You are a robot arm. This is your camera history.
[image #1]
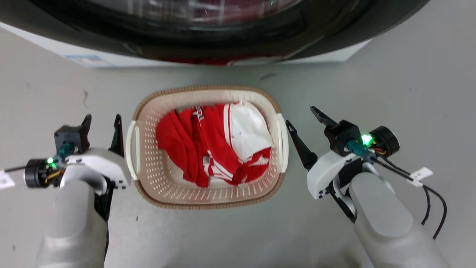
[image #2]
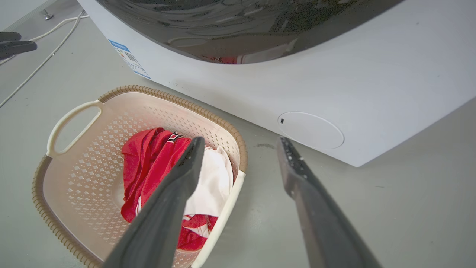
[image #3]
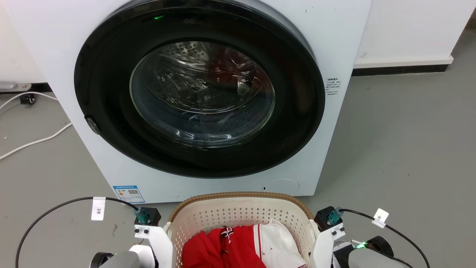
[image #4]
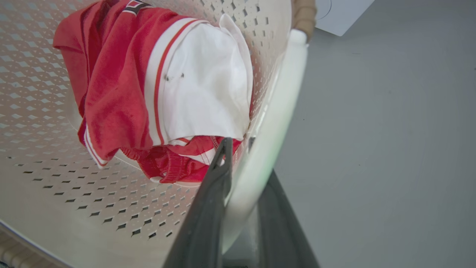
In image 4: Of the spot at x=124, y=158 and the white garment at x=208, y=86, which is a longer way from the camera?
The spot at x=124, y=158.
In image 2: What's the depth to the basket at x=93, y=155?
Approximately 35.0 centimeters.
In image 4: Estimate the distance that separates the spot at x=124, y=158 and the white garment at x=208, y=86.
Approximately 15.7 centimeters.
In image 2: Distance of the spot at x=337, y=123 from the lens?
Approximately 28.3 centimeters.
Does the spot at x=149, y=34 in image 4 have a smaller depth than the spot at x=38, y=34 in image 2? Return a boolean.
True
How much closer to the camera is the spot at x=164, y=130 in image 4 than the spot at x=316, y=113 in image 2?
9.1 centimeters.
